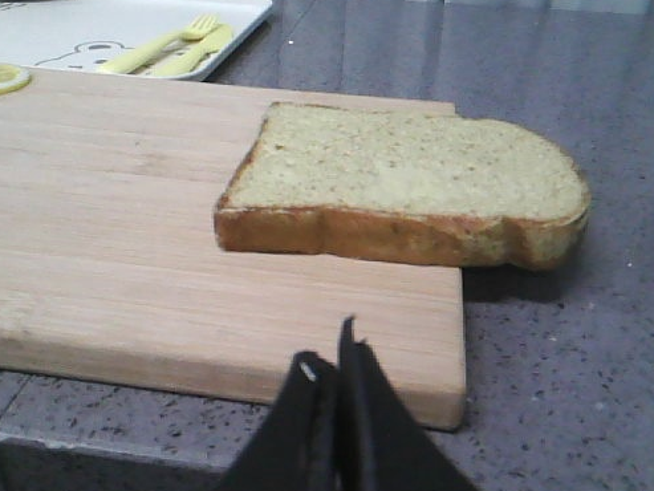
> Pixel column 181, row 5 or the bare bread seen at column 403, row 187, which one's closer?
The bare bread seen at column 403, row 187.
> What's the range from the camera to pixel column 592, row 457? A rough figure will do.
192 millimetres.
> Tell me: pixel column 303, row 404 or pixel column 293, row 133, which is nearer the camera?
Pixel column 303, row 404.
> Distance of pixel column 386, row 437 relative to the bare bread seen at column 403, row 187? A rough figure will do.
179 millimetres.
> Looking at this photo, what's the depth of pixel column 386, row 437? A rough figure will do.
84 millimetres.
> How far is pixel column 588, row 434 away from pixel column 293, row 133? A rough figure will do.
175 millimetres.
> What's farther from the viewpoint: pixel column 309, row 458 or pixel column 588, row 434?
Pixel column 588, row 434.
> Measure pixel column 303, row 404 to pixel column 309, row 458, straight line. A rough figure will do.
13 millimetres.
